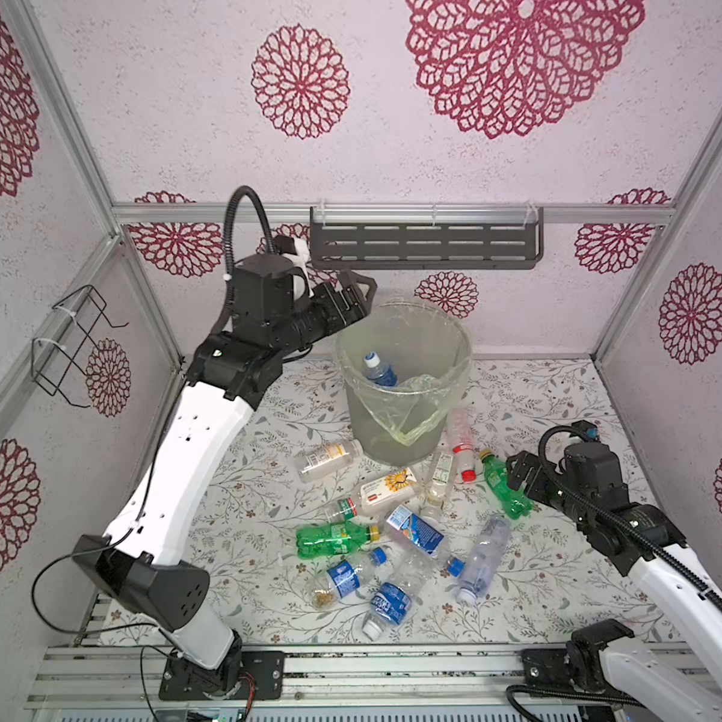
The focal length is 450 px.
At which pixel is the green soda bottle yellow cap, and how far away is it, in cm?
(343, 536), 85.3 cm
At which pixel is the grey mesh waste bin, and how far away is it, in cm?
(367, 439), 100.1 cm
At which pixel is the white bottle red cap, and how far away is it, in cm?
(460, 419), 103.9 cm
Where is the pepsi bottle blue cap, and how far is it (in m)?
(342, 579), 0.805 m
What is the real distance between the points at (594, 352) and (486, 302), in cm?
36.5
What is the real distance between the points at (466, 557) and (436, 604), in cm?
10.9
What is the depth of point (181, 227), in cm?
98.5
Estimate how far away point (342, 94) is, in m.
0.797
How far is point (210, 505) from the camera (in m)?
0.956
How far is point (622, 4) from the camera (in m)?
0.704
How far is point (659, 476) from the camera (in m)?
1.046
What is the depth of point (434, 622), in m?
0.810
